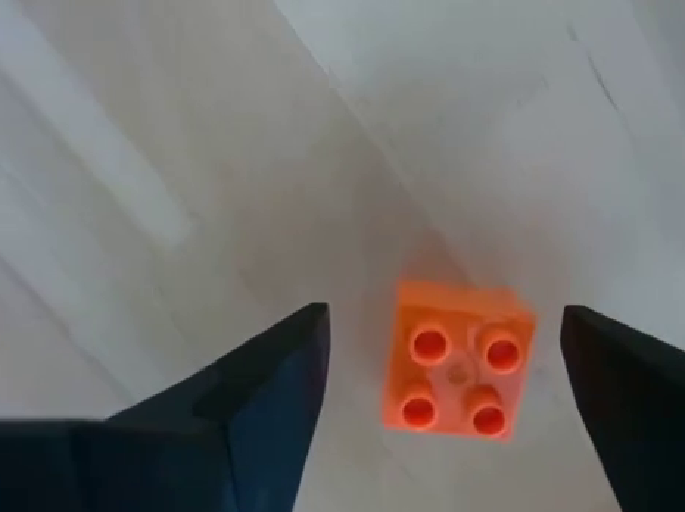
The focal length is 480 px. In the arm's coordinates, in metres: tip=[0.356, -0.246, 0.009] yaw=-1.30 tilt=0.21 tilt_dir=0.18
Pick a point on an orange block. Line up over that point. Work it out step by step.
Orange block: at (461, 380)
Going straight down, the gripper lands at: (443, 338)
Error right in the image ≈ 0.004 m
Error up in the image ≈ -0.011 m
Image right, in the arm's axes = (cos(yaw), sin(yaw)) = (cos(-1.30), sin(-1.30)) = (0.267, -0.964)
Image up, in the arm's axes = (-sin(yaw), cos(yaw)) = (0.964, 0.267)
Move = error right × image right + error up × image up = 0.004 × (0.267, -0.964) + (-0.011) × (0.964, 0.267) = (-0.010, -0.007) m
New position = tip + move = (0.356, -0.246) + (-0.010, -0.007) = (0.346, -0.253) m
Length of the move = √((-0.010)² + (-0.007)²) = 0.012 m
Lined up before the move (within 0.02 m)? 0.012 < 0.02, so yes
